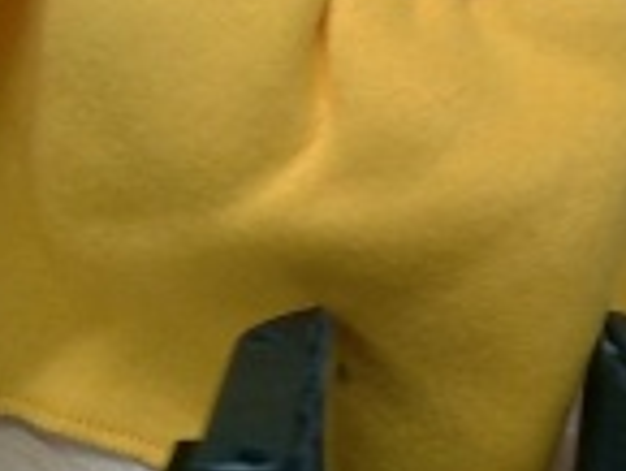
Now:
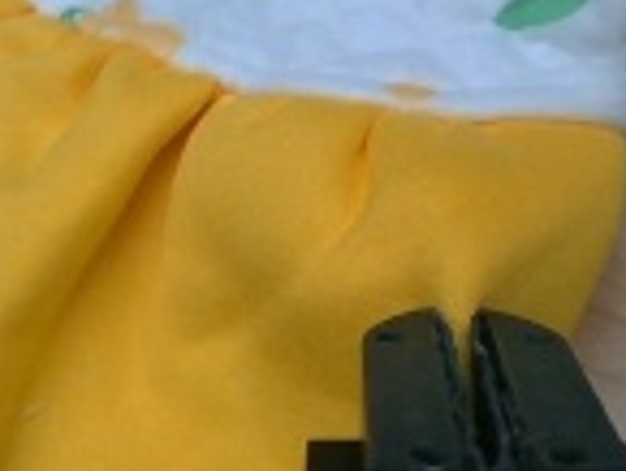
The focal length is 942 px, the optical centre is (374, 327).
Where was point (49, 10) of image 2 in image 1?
moved
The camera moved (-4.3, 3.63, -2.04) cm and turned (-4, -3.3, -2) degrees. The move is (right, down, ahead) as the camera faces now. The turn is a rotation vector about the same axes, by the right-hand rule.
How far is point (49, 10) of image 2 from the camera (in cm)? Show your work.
In image 1: it moved, so can't triangulate
Depth by eye ≈ 16.7 cm
